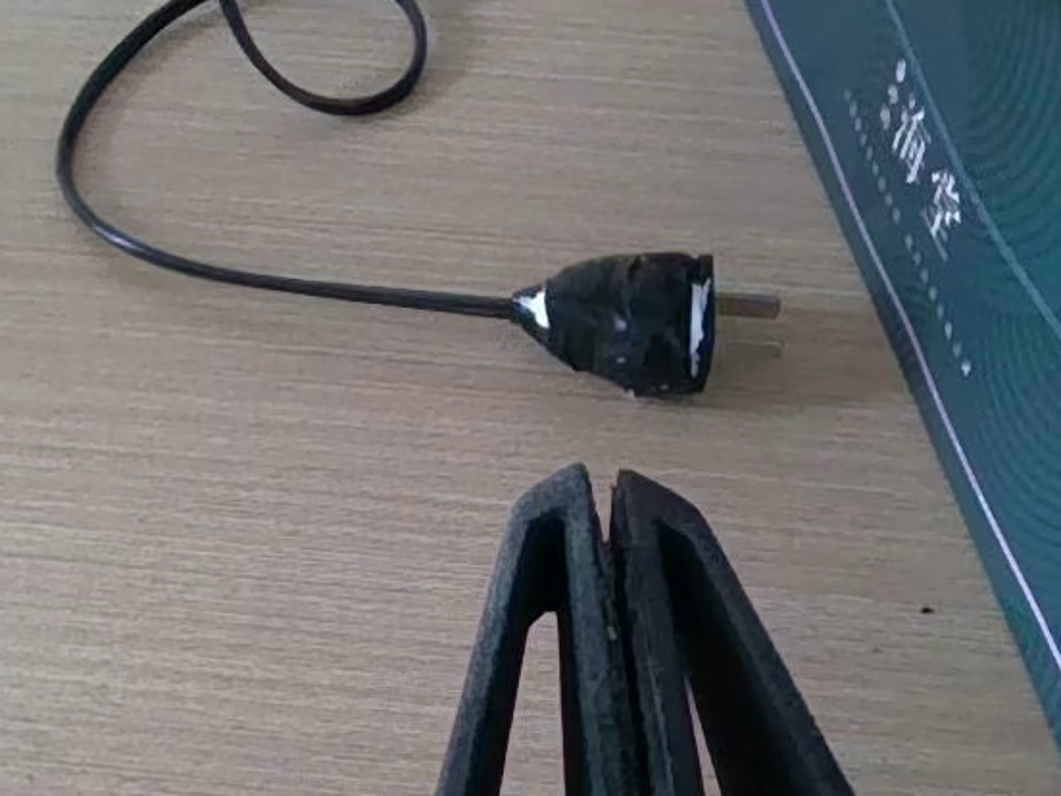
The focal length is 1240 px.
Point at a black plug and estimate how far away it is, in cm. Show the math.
Location: (617, 312)
Edges: (645, 254), (645, 395)
Span in pixels = 395 - 254 = 141 px
Actual span: about 2.9 cm
Distance = focal length * actual span / span in pixels = 1240 * 2.9 / 141 = 25.5 cm
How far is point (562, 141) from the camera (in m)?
0.317
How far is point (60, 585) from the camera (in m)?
0.246
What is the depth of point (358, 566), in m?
0.248
